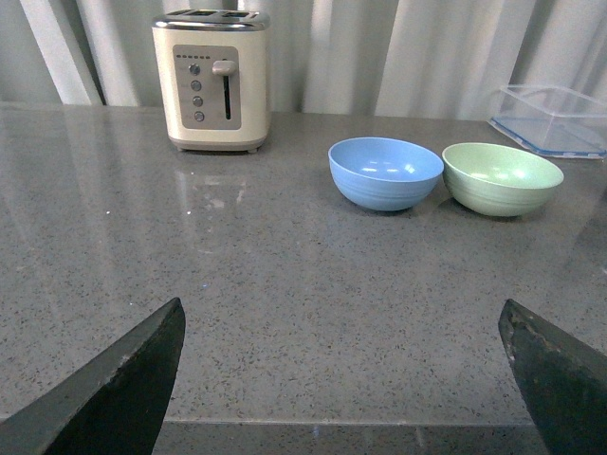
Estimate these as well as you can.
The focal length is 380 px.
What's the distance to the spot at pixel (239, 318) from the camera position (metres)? ~0.294 metres.
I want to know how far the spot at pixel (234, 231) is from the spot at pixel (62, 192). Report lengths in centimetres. ~23.5 centimetres.
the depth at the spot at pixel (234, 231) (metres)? ~0.399 metres.
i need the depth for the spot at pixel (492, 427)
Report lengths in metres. ~0.229 metres.
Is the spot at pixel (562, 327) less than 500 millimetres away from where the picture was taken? Yep.
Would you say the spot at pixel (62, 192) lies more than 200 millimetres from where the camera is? Yep.
